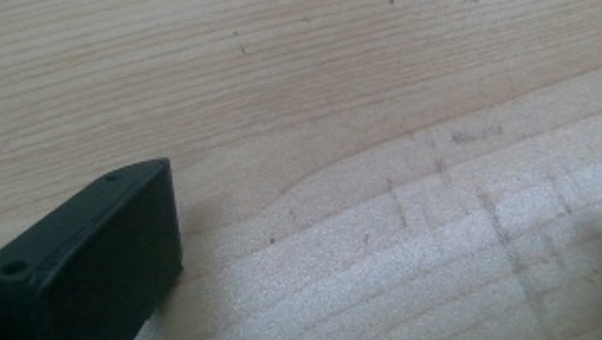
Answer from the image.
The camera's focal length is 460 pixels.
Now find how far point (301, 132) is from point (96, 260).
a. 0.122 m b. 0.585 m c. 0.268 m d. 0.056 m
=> d. 0.056 m
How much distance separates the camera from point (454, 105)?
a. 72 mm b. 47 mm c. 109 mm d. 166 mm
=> c. 109 mm
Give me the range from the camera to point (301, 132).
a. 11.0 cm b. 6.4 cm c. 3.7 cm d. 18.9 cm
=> a. 11.0 cm
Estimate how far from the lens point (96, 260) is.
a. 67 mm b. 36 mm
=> a. 67 mm
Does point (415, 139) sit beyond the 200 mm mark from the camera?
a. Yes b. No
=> b. No
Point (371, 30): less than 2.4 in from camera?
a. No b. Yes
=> a. No
